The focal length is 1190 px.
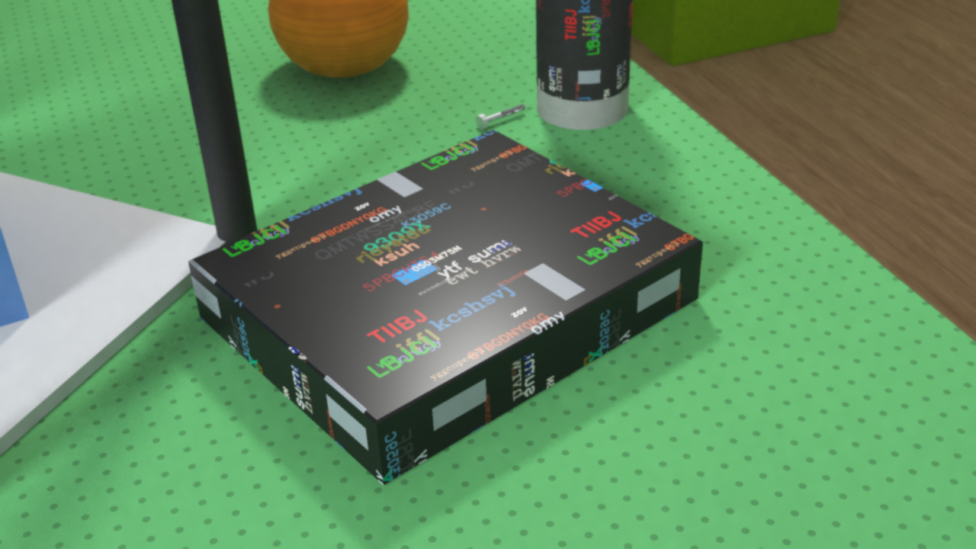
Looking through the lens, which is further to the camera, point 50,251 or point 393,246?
point 50,251

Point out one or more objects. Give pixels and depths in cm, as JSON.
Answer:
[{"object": "box", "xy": [443, 295], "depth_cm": 41.3}]

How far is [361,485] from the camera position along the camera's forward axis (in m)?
0.378

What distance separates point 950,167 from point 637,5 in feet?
2.066

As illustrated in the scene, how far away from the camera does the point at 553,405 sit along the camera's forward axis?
40.6 centimetres

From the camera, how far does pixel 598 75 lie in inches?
21.66

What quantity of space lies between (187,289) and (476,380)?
0.145 m

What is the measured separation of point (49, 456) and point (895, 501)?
27.1 centimetres

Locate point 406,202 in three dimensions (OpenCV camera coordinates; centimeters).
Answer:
(-3.2, -2.8, 46.4)

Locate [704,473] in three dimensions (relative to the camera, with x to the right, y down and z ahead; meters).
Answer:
(0.068, 0.063, 0.377)

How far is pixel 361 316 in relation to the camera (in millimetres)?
404

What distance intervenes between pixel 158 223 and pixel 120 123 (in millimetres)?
112

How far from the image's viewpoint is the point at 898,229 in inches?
62.79

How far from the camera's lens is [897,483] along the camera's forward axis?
37.1 cm

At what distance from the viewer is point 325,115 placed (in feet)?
1.924

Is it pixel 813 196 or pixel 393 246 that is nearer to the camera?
pixel 393 246

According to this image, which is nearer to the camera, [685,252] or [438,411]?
[438,411]

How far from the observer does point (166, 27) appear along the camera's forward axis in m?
0.683
